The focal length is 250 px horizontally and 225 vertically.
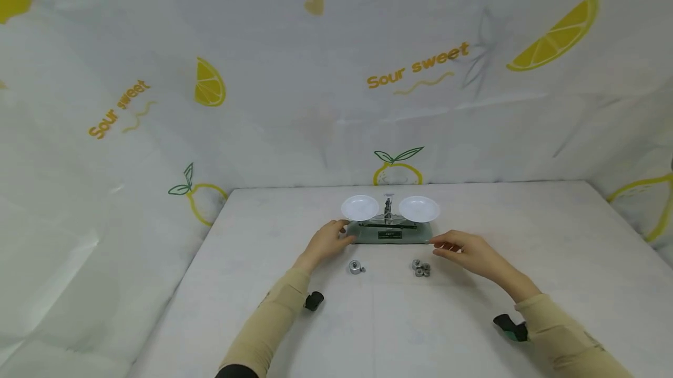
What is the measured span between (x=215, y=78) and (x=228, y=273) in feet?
1.59

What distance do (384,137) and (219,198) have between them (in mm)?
536

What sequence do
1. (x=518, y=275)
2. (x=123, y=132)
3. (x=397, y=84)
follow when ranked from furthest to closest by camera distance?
(x=123, y=132) > (x=397, y=84) > (x=518, y=275)

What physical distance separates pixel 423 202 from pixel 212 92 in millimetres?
507

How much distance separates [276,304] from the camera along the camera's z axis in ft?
1.28

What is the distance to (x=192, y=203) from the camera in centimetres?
66.1

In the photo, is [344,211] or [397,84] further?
[344,211]

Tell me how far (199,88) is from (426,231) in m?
0.59

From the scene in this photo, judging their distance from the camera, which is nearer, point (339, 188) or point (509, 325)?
point (509, 325)

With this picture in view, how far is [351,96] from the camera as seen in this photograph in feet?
1.59

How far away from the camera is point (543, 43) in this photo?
15.90 inches

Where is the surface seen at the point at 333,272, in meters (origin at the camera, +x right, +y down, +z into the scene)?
(0.007, 0.205, 0.544)

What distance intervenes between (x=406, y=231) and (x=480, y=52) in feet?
1.31

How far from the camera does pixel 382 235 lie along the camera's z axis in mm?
567

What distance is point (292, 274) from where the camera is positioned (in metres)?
0.43

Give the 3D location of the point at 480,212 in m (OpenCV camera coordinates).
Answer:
(0.360, 0.061, 0.585)

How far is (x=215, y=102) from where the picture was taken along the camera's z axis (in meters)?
0.52

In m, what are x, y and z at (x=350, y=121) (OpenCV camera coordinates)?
(0.045, -0.163, 0.535)

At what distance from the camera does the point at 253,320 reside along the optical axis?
0.37 m

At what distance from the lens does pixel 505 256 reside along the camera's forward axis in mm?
518

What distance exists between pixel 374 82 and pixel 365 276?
0.43 m

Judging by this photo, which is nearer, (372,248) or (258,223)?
(372,248)

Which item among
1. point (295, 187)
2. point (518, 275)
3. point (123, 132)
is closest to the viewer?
point (518, 275)
